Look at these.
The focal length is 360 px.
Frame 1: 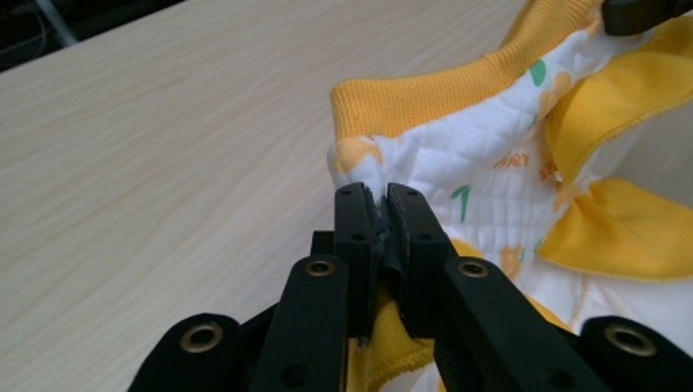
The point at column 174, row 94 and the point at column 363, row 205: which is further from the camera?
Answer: The point at column 174, row 94.
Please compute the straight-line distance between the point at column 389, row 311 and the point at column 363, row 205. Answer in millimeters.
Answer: 26 mm.
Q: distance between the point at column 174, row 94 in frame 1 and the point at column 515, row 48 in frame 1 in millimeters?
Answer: 264 mm.
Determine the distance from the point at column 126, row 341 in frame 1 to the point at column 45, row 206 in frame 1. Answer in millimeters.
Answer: 116 mm.
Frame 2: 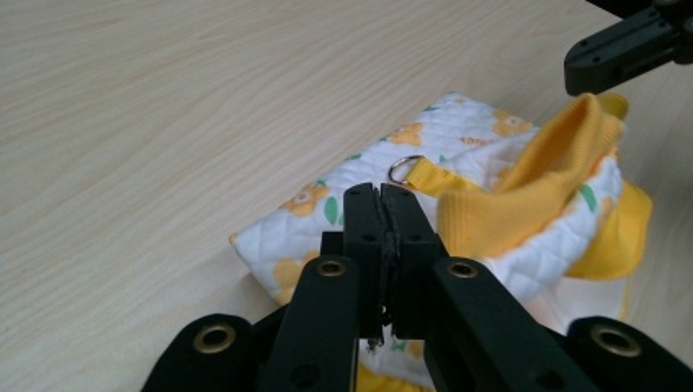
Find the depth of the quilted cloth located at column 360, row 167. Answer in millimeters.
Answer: 199 mm.
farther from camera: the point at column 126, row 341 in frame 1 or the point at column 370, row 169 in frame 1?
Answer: The point at column 126, row 341 in frame 1.
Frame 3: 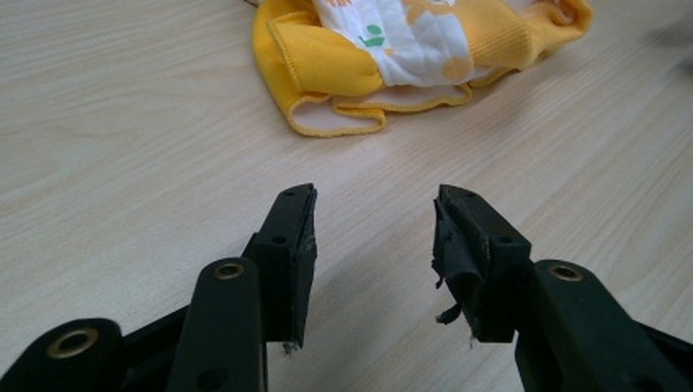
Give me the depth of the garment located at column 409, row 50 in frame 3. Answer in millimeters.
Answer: 150 mm.
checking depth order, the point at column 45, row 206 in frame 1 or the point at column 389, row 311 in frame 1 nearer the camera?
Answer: The point at column 389, row 311 in frame 1.
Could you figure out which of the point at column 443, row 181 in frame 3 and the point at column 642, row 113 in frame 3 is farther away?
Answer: The point at column 642, row 113 in frame 3.
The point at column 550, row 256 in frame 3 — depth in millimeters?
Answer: 139 mm.
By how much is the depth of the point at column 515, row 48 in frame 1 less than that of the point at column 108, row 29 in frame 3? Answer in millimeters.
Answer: 65 mm.
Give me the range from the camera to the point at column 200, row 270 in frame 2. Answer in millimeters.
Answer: 181 mm.
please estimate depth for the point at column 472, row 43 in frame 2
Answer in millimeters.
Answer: 339 mm.
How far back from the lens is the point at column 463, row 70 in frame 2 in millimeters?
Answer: 312 mm.
